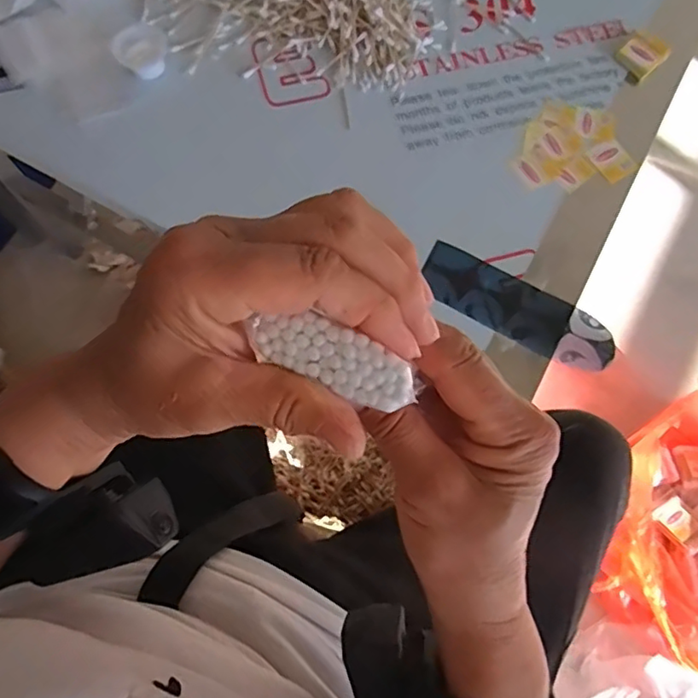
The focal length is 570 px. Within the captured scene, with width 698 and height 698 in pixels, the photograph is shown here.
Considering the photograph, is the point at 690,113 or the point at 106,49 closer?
the point at 106,49

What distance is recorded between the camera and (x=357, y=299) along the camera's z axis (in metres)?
0.181

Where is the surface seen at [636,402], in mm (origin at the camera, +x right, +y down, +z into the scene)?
(478, 89, 952)

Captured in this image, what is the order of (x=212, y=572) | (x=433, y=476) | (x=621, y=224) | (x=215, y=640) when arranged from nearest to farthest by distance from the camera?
(x=433, y=476), (x=215, y=640), (x=212, y=572), (x=621, y=224)

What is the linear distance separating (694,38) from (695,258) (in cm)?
52.7

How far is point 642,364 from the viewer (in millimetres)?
1000

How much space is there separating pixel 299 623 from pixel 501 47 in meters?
0.612

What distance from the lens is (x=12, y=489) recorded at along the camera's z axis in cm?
22.9

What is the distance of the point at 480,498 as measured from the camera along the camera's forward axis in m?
0.215

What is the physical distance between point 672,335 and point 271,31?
838mm

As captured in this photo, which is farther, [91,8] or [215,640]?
[91,8]

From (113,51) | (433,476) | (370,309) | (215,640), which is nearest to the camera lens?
(370,309)

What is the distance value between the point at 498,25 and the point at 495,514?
0.611 m

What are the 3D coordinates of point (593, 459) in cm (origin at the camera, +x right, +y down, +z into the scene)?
(21.4, 9.7, 50.2)

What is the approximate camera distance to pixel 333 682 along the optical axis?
11.89 inches

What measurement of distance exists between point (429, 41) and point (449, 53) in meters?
0.025

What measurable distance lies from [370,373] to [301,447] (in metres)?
0.688

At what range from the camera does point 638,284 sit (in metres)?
1.052

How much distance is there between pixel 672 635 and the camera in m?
0.684

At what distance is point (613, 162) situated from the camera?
0.595m

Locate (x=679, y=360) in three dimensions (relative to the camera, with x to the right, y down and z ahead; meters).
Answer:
(0.577, 0.020, 1.000)

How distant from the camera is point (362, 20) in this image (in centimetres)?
60.6

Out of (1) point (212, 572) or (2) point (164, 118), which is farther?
(2) point (164, 118)
